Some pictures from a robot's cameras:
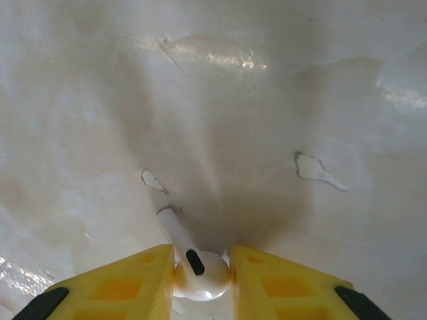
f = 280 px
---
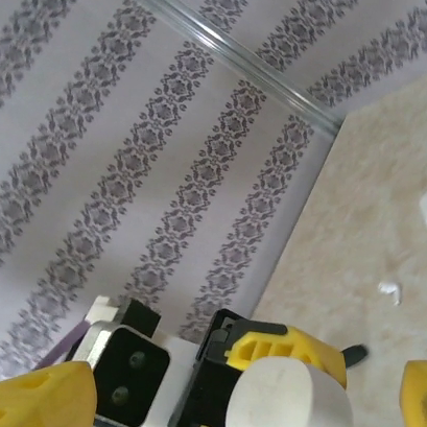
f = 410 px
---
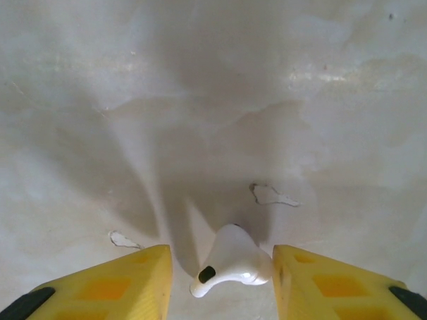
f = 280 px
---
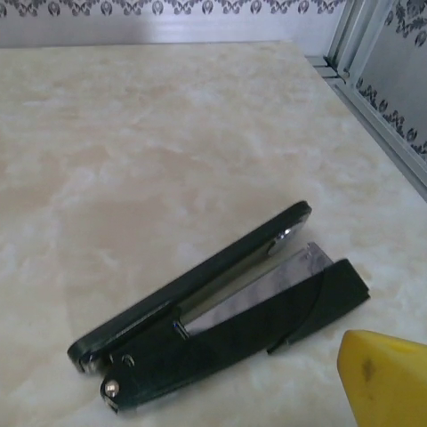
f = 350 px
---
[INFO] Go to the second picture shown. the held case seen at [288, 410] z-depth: 14.7 centimetres
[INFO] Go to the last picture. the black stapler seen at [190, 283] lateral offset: Right by 1.2 centimetres
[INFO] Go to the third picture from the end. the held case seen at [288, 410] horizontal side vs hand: Right
